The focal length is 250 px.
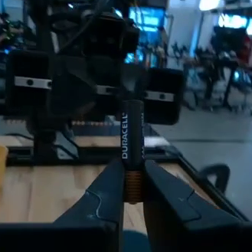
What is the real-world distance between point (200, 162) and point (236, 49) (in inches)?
100.74

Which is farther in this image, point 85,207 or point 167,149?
point 167,149

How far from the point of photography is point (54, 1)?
0.428 meters

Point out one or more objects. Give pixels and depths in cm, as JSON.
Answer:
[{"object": "battery", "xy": [132, 146], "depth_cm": 10.1}]

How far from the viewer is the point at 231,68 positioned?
4378mm

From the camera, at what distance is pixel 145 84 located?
10.69 inches

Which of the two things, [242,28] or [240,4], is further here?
[240,4]

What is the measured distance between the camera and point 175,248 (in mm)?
66

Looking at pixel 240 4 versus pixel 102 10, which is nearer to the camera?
pixel 102 10

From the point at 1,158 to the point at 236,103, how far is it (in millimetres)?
4672

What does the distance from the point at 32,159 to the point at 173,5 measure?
4.959m

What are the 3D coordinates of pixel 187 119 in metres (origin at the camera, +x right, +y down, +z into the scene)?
(0.916, -0.104, 3.852)

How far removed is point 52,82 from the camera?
0.237 m

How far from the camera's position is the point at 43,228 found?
3.4 centimetres

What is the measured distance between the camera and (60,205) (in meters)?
0.469

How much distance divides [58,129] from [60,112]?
410 millimetres

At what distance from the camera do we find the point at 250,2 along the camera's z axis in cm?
472.2

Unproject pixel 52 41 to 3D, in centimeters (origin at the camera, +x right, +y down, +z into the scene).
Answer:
(-12.4, -14.2, 40.9)
